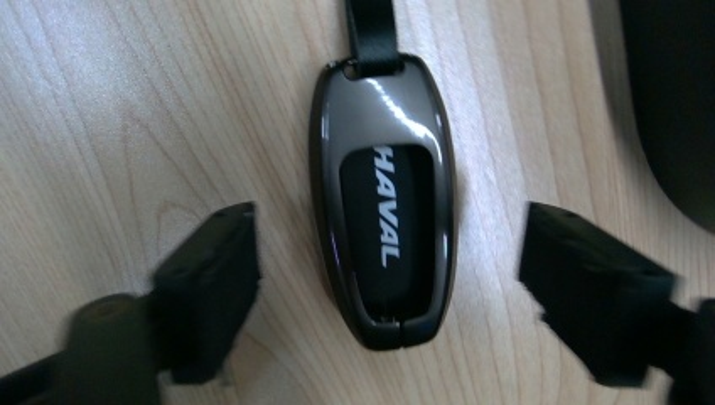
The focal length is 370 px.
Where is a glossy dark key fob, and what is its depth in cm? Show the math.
Location: (380, 142)
Edge pixels: (375, 77), (394, 346)
Span in the image = √((394 − 375)² + (346 − 77)²) = 270 px
Physical span ≈ 8.1 cm
Distance from the camera = focal length × physical span / span in the image = 370 × 8.1 / 270 = 11.1 cm
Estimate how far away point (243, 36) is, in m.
0.105
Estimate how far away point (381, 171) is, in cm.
10.7
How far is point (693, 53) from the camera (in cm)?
9.8
